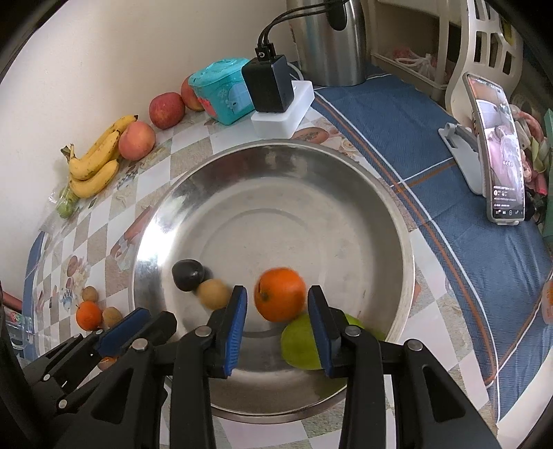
farther from viewpoint the green fruit at 301,342 vs the dark plum at 187,275 - The dark plum.
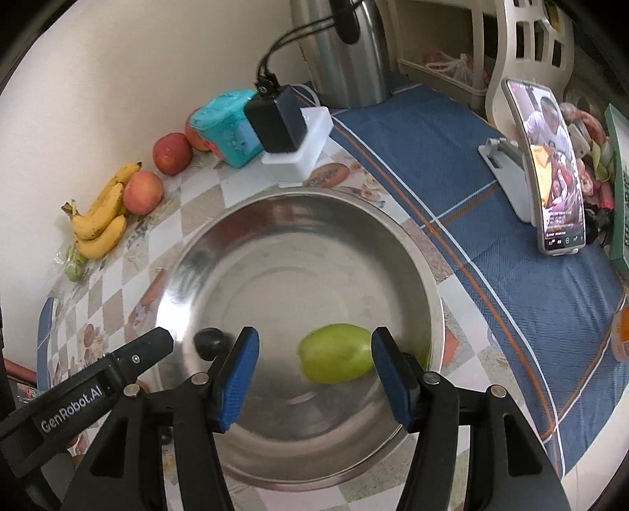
farther from viewpoint the large steel bowl at 413,252 vs the stand at 511,178 - The stand.
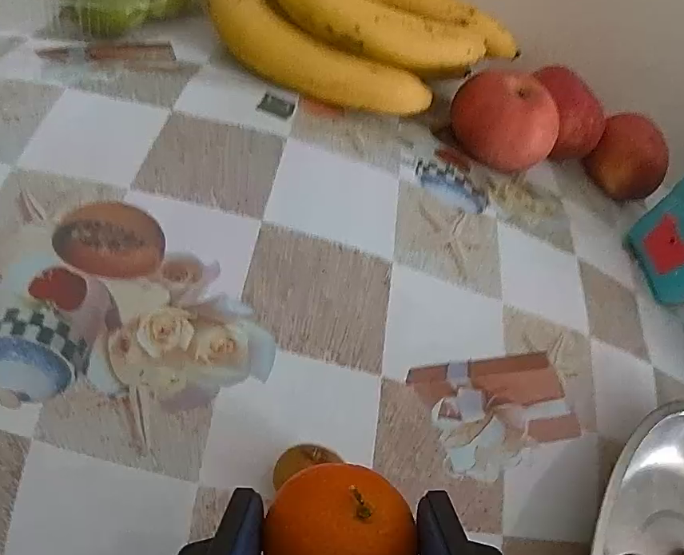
farther from viewpoint the spot at pixel 136,73 vs the spot at pixel 103,298 - The spot at pixel 136,73.
